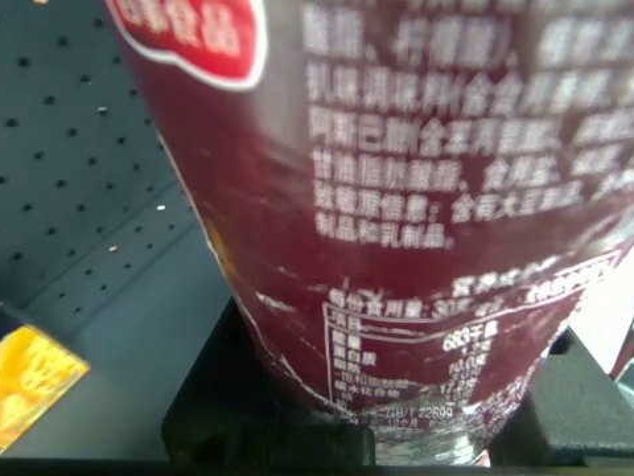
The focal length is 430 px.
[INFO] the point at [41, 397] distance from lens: 0.293 meters
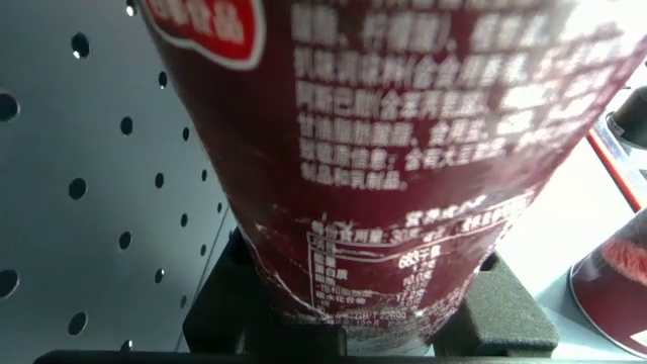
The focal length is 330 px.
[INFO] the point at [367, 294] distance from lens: 0.060 meters
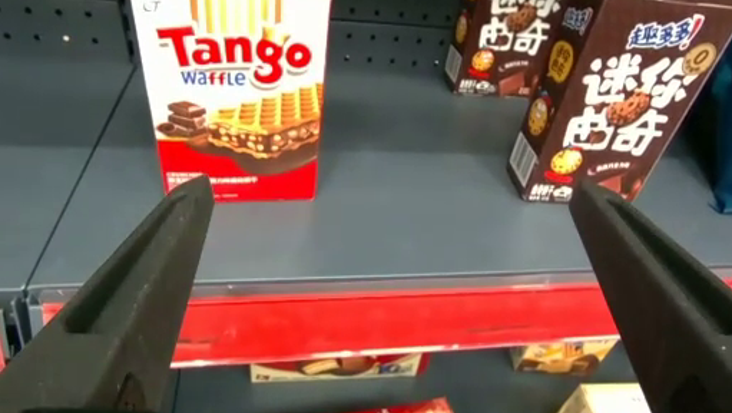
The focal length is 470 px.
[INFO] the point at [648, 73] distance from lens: 0.283 meters
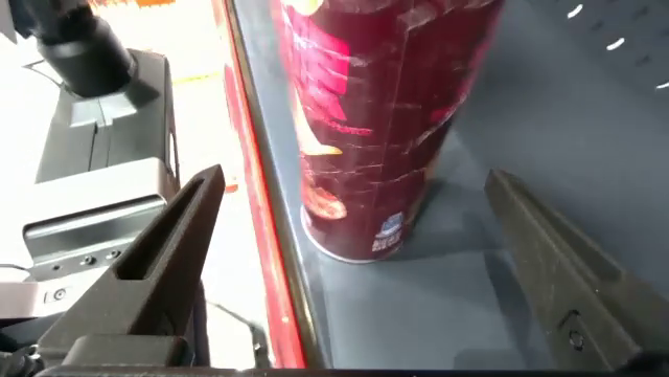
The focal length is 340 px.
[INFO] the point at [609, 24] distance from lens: 0.272 meters
